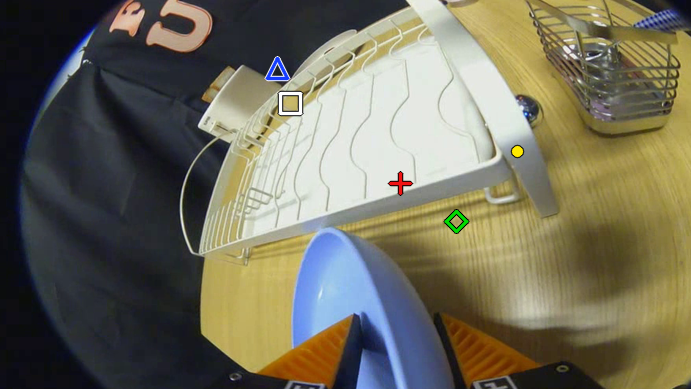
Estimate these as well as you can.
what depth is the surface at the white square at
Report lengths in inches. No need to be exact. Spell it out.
twenty-one inches
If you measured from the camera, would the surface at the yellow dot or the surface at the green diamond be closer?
the surface at the yellow dot
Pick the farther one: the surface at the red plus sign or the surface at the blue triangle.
the surface at the blue triangle
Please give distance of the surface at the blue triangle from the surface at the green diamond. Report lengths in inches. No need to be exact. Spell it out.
thirty-two inches
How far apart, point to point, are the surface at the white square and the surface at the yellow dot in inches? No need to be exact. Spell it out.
twenty-one inches
